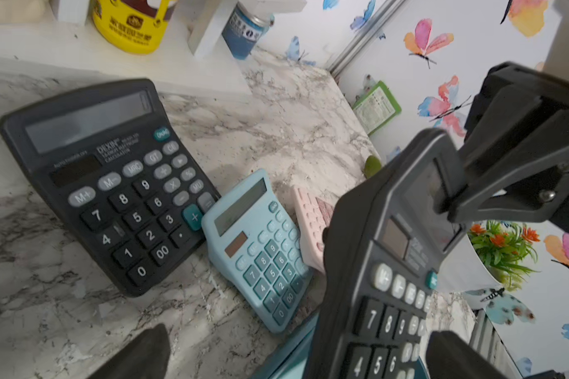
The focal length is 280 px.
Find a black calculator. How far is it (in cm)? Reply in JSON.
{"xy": [110, 167], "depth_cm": 22.3}
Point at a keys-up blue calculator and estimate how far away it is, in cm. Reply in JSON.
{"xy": [249, 228], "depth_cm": 31.5}
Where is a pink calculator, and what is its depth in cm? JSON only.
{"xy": [313, 209], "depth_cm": 39.7}
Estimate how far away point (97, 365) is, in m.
0.200
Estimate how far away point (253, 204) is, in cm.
33.2
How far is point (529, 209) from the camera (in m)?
0.148
